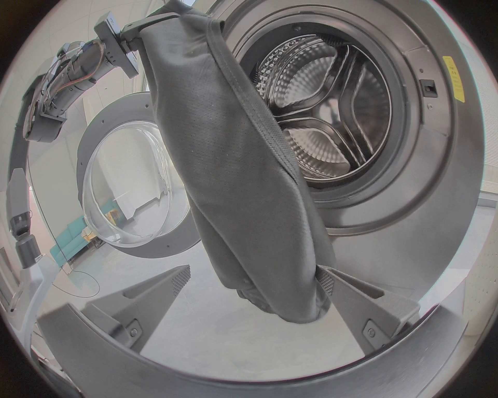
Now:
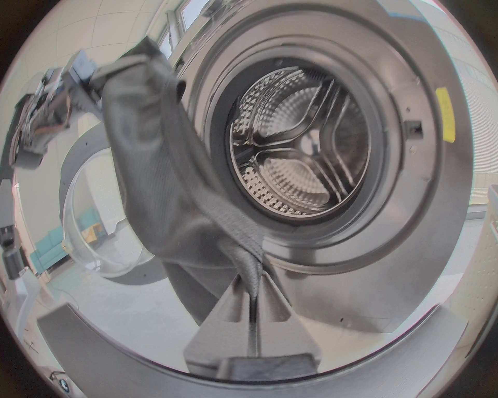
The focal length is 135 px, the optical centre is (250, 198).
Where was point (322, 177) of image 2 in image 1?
[343, 147]
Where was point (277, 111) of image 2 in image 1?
[293, 82]
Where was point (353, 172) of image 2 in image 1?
[373, 143]
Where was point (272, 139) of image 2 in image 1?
[289, 109]
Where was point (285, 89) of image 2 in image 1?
[300, 60]
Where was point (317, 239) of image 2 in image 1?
[343, 197]
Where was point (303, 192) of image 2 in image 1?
[323, 163]
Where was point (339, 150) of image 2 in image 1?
[359, 121]
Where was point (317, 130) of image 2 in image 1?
[335, 99]
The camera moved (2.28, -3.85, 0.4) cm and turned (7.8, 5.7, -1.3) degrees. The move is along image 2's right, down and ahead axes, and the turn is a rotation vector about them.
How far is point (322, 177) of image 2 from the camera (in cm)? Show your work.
In image 1: (343, 147)
Lens distortion: too large to triangulate
Depth ≈ 43.9 cm
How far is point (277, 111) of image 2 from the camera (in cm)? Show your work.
In image 1: (293, 82)
Lens distortion: too large to triangulate
Depth ≈ 45.0 cm
